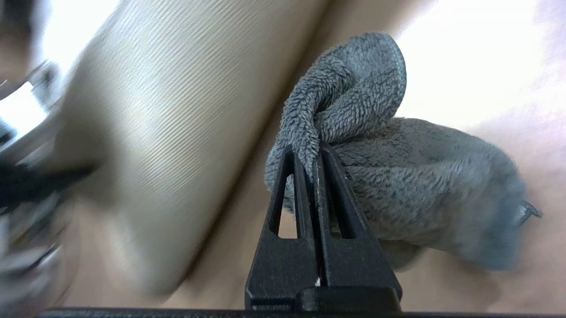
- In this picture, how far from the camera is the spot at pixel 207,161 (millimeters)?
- It's roughly 296 mm from the lens.
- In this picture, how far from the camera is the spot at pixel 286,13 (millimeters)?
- It's roughly 233 mm from the lens.
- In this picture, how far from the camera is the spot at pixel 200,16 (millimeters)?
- It's roughly 220 mm from the lens.
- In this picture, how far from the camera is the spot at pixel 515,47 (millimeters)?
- It's roughly 229 mm from the lens.
